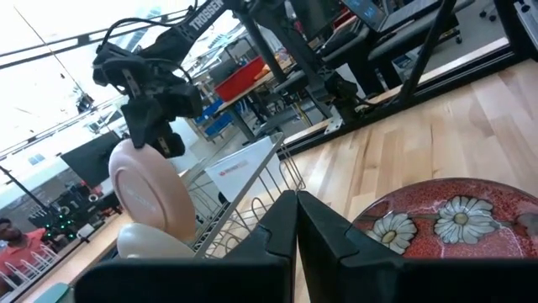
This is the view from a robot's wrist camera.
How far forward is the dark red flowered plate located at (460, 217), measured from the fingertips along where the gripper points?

16 centimetres

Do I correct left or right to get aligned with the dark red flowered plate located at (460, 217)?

right

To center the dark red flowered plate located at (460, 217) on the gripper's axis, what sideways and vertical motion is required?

right 19 centimetres, then down 11 centimetres

